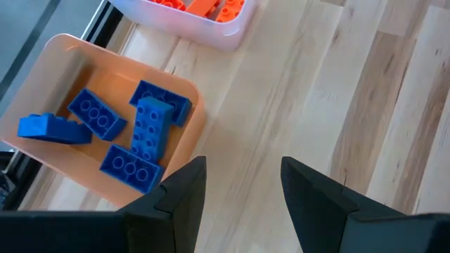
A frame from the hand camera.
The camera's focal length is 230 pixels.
Prompt: If the camera wanted to lean toward the blue block at (136, 172), which way would it lean, right or left?
Response: left

Prompt: Zoomed in at the top of this image and scrolling down, which of the blue studded plastic brick at (103, 121) or the blue block at (136, 172) comes into view first?
Response: the blue studded plastic brick

